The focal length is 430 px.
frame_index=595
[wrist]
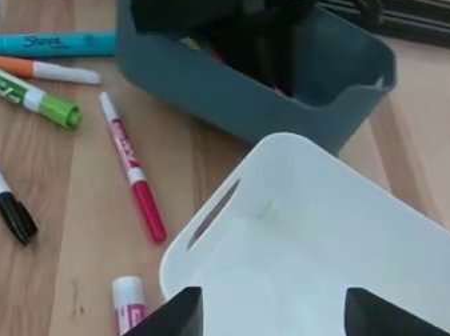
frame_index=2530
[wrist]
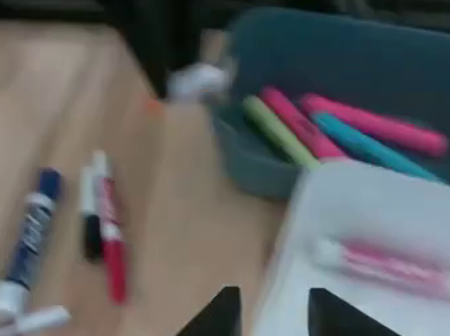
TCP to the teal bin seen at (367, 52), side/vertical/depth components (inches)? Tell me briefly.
Estimate: 3.8in to the right, 2.6in up and 11.1in forward.
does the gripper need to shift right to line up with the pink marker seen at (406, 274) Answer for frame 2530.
Yes
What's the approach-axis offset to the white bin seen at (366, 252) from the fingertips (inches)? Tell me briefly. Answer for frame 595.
6.9in ahead.
